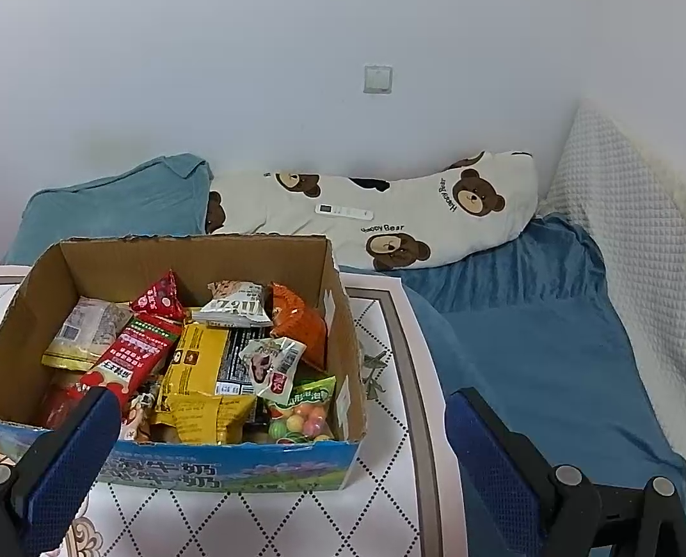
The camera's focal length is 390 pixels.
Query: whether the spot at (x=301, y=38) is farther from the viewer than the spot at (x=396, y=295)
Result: Yes
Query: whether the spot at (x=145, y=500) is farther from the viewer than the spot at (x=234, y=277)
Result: No
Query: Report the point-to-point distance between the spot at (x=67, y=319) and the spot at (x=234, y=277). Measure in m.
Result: 0.202
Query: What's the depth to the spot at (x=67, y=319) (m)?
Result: 0.362
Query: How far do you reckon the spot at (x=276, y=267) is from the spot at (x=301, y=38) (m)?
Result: 0.782
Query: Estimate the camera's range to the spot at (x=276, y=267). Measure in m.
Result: 0.446
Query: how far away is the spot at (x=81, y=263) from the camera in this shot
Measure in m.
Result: 0.394
